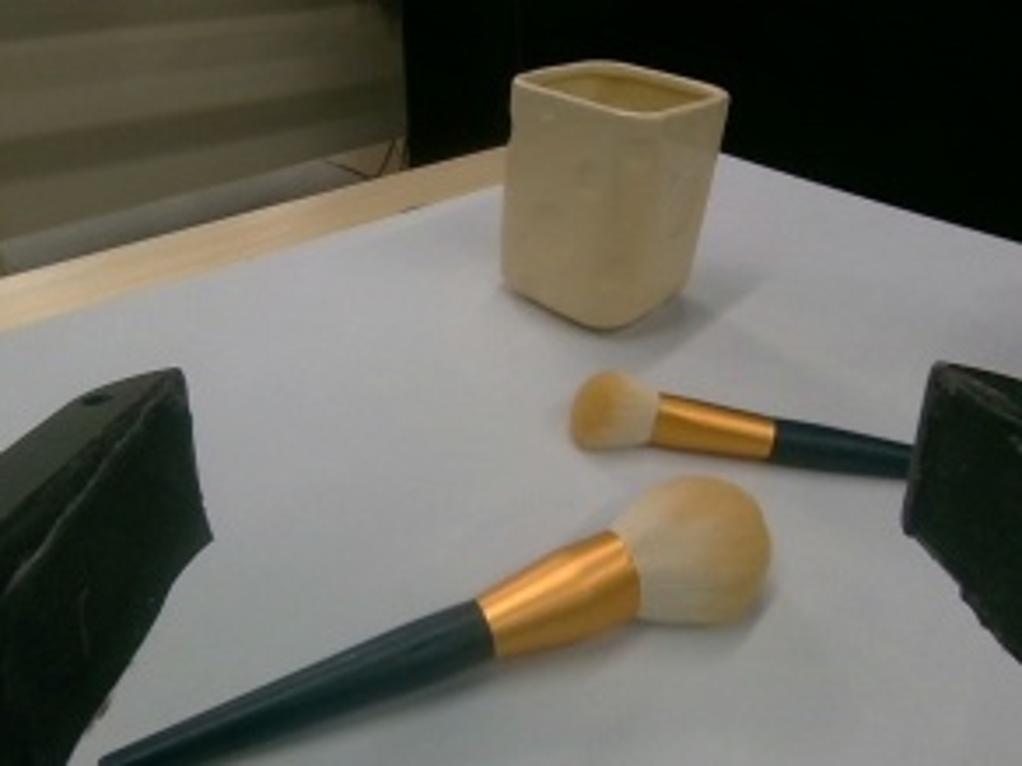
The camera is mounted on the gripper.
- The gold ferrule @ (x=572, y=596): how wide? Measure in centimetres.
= 2.3
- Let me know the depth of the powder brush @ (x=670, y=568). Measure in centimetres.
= 21.7
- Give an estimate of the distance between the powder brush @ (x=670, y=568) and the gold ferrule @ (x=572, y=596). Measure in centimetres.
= 2.9
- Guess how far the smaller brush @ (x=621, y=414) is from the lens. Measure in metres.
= 0.290
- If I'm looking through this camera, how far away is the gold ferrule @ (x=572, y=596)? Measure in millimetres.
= 213
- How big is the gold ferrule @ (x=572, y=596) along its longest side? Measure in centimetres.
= 4.4
